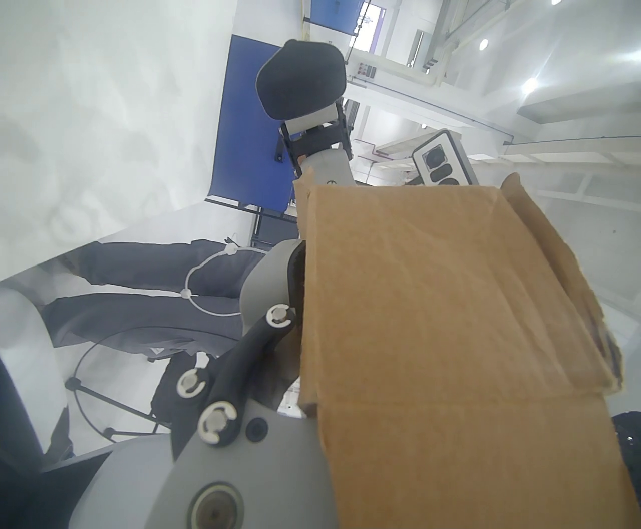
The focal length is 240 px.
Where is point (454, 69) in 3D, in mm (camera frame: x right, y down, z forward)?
(3132, -4267, 4935)

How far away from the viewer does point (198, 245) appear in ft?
2.88

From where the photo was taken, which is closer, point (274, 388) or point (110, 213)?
point (274, 388)

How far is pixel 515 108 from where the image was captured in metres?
4.11

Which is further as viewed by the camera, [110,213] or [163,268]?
[163,268]

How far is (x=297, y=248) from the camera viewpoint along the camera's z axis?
0.11m

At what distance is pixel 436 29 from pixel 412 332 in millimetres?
7169

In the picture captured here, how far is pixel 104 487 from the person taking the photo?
28.1 centimetres

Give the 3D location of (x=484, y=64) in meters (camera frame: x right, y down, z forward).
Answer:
(3.487, -4.029, 4.465)

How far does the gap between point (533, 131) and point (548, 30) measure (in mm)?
1678

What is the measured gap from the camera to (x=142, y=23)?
239 mm

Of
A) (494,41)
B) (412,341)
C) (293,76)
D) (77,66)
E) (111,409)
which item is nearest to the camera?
(412,341)

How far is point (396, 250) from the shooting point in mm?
80

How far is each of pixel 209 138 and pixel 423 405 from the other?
595 mm

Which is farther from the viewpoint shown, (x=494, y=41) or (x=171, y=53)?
(x=494, y=41)

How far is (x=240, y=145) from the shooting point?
596mm

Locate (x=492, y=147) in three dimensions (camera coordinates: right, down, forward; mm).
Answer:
(3513, -2277, 4453)

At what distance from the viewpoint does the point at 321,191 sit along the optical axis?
10.0cm

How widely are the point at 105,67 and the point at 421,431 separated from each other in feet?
1.18

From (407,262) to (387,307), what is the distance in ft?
0.06

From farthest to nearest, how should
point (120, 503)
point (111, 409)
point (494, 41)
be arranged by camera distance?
point (494, 41) > point (111, 409) > point (120, 503)

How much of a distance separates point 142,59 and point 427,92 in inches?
232.37

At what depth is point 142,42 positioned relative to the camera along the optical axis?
0.25 m
